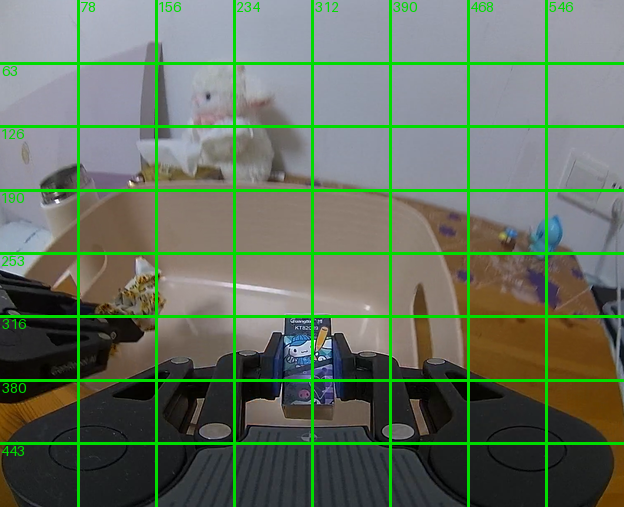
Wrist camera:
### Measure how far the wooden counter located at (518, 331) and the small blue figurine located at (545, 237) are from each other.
about 18.7 centimetres

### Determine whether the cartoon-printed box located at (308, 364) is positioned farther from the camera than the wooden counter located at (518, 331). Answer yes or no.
no

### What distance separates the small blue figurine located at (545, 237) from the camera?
about 36.5 centimetres

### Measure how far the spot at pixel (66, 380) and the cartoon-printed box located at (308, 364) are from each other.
about 10.9 centimetres

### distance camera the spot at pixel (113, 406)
about 5.6 centimetres

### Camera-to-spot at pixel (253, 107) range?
about 42.1 centimetres

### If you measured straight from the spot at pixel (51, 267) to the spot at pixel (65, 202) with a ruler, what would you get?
about 6.6 centimetres

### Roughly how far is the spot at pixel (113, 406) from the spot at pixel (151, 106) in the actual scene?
about 63.3 centimetres

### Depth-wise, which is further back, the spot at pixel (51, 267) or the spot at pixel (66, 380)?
the spot at pixel (51, 267)

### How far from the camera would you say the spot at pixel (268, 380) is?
about 8.9 centimetres

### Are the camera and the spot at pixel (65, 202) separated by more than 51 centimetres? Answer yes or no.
no

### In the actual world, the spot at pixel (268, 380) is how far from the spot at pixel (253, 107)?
about 42.7 centimetres

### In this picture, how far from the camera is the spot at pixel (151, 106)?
about 51.6 centimetres

